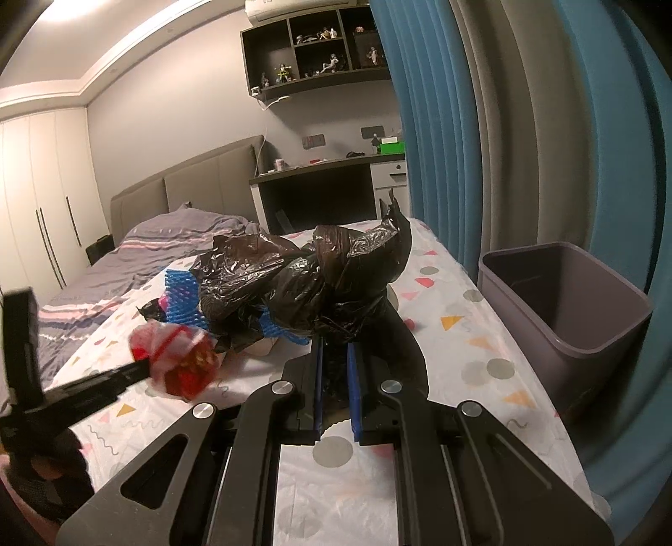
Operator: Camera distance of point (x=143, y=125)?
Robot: 165.5 centimetres
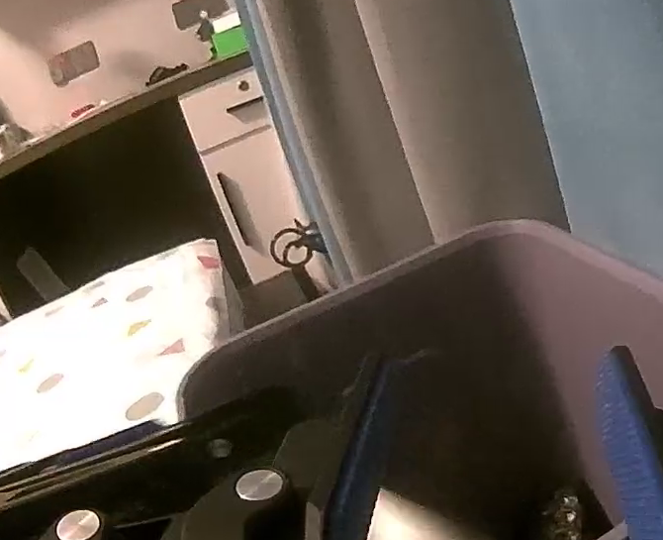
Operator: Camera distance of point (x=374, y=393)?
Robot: 10.3 centimetres
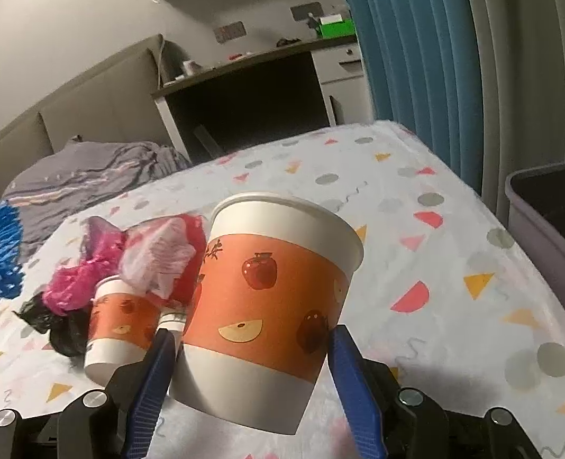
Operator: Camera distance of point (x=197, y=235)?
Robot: 25.1 centimetres
